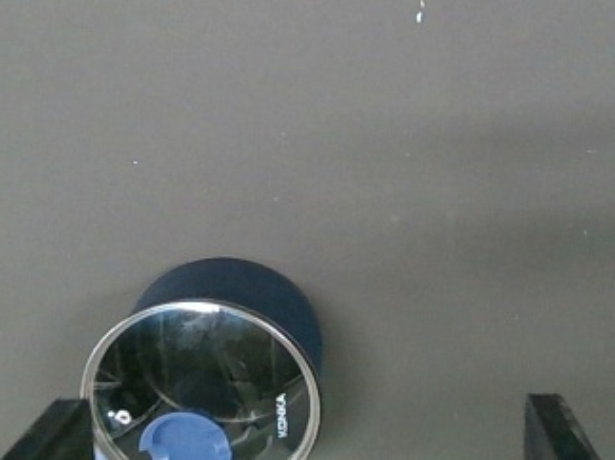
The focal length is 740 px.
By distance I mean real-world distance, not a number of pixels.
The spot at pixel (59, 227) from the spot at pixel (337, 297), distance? The distance of the spot at pixel (59, 227) from the spot at pixel (337, 297) is about 22.5 cm.
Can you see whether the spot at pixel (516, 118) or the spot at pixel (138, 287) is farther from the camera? Of the spot at pixel (516, 118) and the spot at pixel (138, 287), the one sitting further away is the spot at pixel (138, 287).
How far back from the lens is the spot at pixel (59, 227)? Along the camera's viewing axis, the spot at pixel (59, 227) is 59.3 cm out.
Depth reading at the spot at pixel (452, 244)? The camera sees the spot at pixel (452, 244) at a depth of 56.8 cm.
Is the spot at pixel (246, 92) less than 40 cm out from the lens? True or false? False.
